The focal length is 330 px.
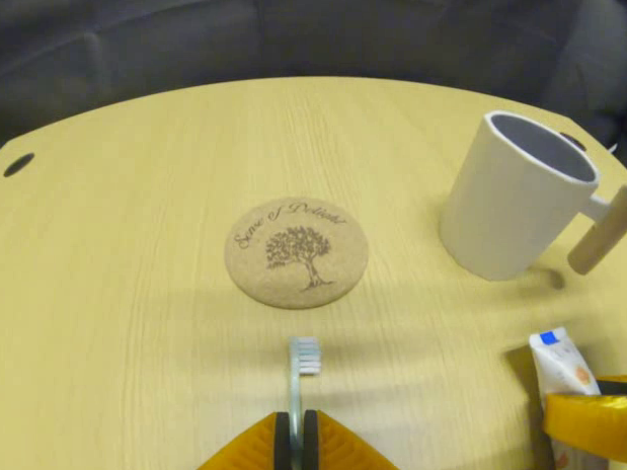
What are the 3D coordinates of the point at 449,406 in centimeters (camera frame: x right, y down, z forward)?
(8.2, 10.8, 15.1)

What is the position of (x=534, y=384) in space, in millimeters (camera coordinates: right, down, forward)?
(153, 104, 160)

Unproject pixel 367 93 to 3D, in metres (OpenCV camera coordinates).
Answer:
(0.082, -0.247, 0.448)

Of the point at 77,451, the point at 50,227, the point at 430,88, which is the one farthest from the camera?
the point at 430,88

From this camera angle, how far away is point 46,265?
212 mm

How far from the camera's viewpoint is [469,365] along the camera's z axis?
0.559 ft

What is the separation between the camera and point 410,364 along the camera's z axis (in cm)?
17.1

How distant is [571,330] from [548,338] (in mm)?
69

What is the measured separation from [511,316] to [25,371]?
1.174 ft

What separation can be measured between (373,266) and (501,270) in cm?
9.7

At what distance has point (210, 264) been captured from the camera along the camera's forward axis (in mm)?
215

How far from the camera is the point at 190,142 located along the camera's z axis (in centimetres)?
33.3

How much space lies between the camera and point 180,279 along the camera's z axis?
0.676 ft

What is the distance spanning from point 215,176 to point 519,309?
11.10 inches

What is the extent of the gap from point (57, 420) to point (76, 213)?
0.216 metres

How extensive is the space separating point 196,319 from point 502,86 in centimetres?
80.0

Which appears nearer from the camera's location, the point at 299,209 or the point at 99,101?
the point at 299,209

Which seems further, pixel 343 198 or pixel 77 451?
pixel 343 198

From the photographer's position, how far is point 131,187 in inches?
10.93

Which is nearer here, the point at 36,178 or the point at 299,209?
the point at 299,209

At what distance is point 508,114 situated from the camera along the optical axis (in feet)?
0.618

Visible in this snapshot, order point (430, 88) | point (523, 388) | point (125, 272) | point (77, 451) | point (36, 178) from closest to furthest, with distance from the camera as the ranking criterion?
1. point (77, 451)
2. point (523, 388)
3. point (125, 272)
4. point (36, 178)
5. point (430, 88)

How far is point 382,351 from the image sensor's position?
17.6 centimetres
